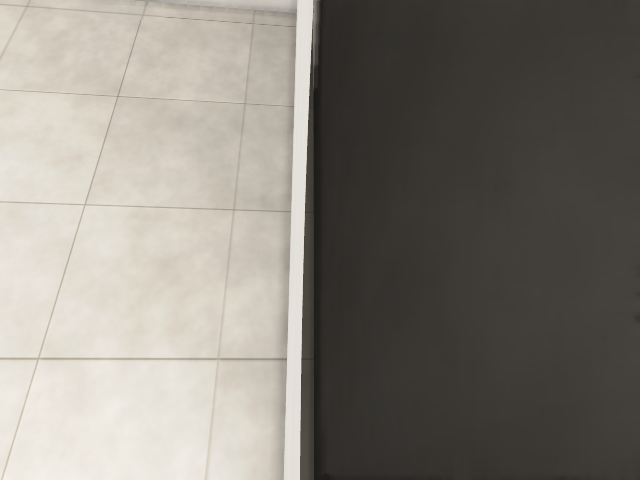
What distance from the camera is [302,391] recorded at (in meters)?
1.059

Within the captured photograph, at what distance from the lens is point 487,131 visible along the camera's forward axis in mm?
153

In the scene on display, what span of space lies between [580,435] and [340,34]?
2.335ft

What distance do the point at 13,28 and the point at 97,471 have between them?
5.855 ft

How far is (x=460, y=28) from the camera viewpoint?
18.1 cm

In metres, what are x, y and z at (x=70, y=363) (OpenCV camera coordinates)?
(-0.707, 0.350, 1.038)

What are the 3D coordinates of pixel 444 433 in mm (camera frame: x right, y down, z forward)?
(63, 98, 186)

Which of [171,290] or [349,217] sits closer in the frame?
[349,217]

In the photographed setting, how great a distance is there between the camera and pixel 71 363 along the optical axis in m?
1.038

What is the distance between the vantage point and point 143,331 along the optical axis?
1.092 meters

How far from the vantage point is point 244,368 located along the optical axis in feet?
3.517

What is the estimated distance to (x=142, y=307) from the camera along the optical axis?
1121 mm

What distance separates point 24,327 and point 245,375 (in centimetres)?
65.9

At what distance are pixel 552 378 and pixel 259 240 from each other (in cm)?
117.1

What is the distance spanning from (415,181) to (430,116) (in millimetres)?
42

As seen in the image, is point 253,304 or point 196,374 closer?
point 196,374

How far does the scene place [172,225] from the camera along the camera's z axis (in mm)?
1244

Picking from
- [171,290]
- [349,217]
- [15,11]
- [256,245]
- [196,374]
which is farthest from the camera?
[15,11]

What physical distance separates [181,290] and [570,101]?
1.180m

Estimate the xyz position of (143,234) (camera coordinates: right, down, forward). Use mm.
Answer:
(-588, -18, 1222)

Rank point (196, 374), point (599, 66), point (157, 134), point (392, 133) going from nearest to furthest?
1. point (599, 66)
2. point (392, 133)
3. point (196, 374)
4. point (157, 134)

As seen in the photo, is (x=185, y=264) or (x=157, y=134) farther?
(x=157, y=134)

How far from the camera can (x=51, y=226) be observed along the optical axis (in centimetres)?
120.6
